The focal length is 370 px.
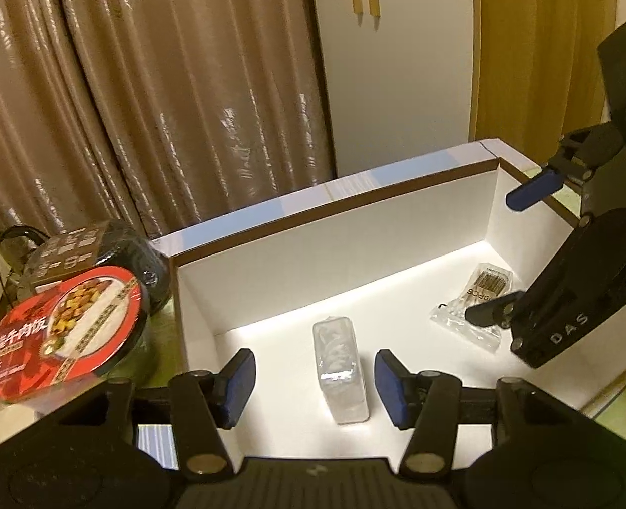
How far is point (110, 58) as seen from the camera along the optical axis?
0.991m

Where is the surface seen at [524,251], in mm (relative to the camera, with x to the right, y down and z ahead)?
(226, -5, 353)

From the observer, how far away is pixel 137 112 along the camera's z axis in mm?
1156

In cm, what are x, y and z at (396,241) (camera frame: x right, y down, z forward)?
(8.3, -1.4, 36.6)

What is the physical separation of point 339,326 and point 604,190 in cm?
19.6

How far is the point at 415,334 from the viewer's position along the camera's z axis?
34.4 centimetres

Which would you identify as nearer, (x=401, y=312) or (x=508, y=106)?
(x=401, y=312)

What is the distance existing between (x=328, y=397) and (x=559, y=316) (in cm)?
16.5

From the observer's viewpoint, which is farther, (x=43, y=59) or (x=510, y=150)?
(x=43, y=59)

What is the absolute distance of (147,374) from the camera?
33.0 cm

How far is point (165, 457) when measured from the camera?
0.889ft

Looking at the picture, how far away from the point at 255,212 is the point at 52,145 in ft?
3.476

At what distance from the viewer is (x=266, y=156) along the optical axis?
142.1cm

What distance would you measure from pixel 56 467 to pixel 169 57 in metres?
1.320

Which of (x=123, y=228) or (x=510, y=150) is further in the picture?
(x=510, y=150)

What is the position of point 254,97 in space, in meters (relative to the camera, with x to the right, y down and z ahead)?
(-0.210, -0.563, 1.248)

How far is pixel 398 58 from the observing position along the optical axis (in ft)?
2.500

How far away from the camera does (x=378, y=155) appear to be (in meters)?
1.087

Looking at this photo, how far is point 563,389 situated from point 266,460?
327 millimetres

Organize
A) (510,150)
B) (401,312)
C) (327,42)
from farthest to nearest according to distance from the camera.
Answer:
(327,42)
(510,150)
(401,312)

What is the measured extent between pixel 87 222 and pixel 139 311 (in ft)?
4.084

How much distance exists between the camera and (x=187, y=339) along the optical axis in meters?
0.250

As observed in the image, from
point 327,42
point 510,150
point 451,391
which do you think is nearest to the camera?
point 451,391
